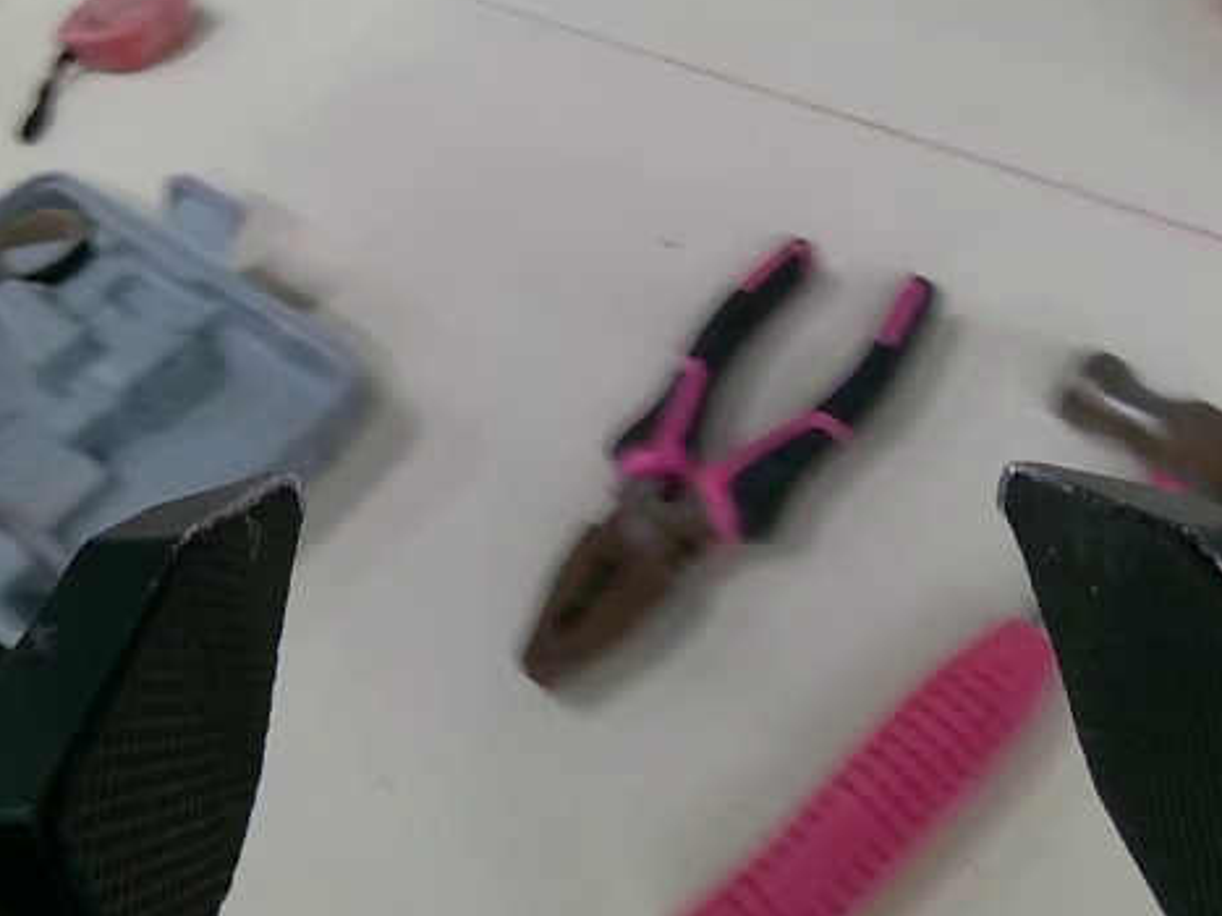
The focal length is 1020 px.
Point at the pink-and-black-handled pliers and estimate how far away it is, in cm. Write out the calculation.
Pixel: (692, 503)
Opposite edges: (645, 416), (779, 517)
Apparent size = √((779 - 645)² + (517 - 416)²) = 168 px
True size ≈ 4.4 cm
Distance from the camera = focal length · true size / apparent size = 1020 · 4.4 / 168 = 26.7 cm
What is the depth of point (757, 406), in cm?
28.1
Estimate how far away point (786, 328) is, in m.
0.299
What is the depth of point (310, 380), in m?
0.316
